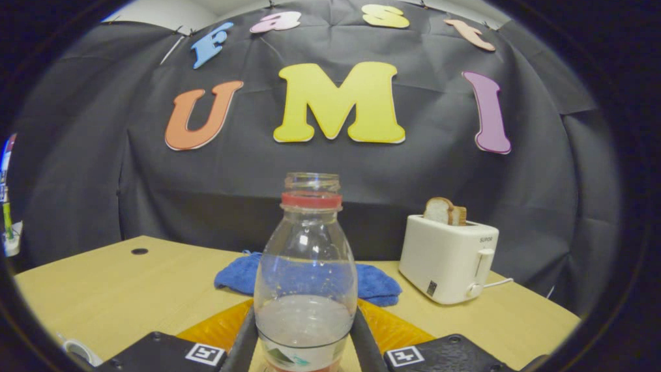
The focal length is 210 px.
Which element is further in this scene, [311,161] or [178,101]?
[178,101]

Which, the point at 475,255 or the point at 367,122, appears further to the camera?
the point at 367,122

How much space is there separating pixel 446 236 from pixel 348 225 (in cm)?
27.2

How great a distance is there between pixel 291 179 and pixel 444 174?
20.26 inches

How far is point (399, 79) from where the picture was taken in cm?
54.1

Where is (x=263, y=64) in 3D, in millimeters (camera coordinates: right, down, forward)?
(-233, -532, 635)

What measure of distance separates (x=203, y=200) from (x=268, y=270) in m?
0.614

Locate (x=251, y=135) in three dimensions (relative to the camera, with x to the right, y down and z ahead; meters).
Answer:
(-0.235, -0.183, 0.593)

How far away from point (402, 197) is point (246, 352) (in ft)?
1.689

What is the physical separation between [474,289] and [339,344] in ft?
1.123

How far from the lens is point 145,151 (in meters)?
0.636

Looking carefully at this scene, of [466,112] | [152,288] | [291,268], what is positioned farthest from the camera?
[466,112]

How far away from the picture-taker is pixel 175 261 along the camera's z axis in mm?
387

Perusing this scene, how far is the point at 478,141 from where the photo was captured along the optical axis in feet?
1.542

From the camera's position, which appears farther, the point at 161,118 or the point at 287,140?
the point at 161,118

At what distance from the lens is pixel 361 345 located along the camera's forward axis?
77 mm

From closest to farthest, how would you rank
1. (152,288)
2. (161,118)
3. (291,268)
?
1. (291,268)
2. (152,288)
3. (161,118)

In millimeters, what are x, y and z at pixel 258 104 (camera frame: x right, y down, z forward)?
(-225, -310, 609)

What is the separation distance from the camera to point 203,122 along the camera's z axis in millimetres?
632

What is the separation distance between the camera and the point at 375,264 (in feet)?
1.741

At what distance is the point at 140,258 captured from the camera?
34.9cm

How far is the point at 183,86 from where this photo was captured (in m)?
0.692
